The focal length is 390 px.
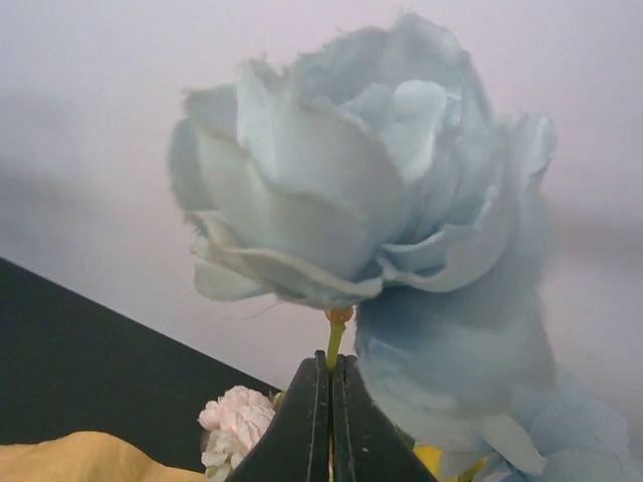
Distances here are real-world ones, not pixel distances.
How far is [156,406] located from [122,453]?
89 millimetres

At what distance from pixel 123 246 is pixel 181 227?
119 millimetres

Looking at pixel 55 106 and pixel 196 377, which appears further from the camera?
pixel 55 106

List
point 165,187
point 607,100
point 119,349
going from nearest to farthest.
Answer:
point 607,100 → point 165,187 → point 119,349

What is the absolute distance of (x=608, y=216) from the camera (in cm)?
26.6

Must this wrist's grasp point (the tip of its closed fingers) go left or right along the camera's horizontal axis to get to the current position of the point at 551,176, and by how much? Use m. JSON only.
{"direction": "right", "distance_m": 0.162}

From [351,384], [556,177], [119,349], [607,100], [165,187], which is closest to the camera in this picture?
[351,384]

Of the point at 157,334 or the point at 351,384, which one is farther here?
the point at 157,334

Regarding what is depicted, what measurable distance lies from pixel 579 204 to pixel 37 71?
62.2 centimetres

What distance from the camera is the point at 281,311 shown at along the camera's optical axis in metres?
0.422

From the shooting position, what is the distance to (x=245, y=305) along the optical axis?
44.5 cm

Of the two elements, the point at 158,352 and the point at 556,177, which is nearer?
the point at 556,177

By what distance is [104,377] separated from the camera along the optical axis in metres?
0.447

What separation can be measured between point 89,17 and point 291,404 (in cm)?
52.4

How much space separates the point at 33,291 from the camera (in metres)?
0.594

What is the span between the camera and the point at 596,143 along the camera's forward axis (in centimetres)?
25.8

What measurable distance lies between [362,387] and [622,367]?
12.29 inches

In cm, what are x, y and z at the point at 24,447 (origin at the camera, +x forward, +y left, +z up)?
(34.7, 26.1, -18.3)

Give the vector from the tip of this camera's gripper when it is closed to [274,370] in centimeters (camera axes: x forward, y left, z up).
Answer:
(35.6, 5.2, -11.4)

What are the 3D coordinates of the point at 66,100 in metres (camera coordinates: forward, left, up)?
(0.491, 0.317, 0.179)

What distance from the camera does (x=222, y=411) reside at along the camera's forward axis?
1.159 feet

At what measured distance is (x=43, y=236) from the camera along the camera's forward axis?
0.603 m

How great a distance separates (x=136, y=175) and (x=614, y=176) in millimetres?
467

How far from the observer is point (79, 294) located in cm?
59.8

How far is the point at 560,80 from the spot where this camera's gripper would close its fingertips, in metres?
0.266

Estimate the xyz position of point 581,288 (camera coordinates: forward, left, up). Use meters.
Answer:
(0.286, -0.194, -0.034)

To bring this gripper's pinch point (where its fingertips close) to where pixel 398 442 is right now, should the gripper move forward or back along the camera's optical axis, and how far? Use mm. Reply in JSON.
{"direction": "back", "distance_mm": 39}
